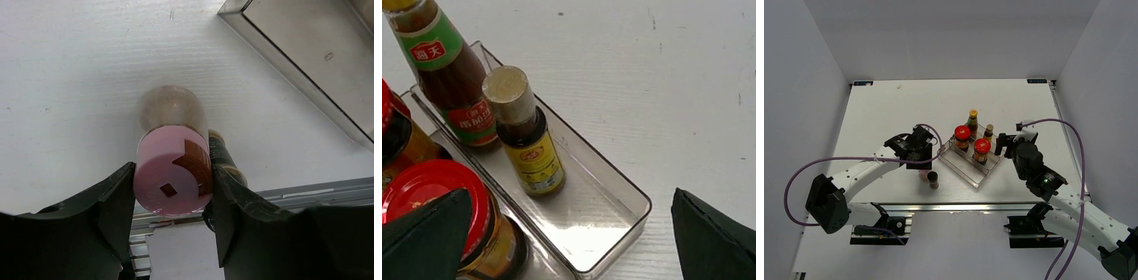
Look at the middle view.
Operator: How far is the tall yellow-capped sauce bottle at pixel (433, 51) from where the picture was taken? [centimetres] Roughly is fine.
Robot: Estimated at 25 cm.
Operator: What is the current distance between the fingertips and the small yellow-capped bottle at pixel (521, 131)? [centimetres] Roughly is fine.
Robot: About 11 cm.
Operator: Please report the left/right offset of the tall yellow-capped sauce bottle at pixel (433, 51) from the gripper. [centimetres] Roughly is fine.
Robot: Best guess: 10 cm left.
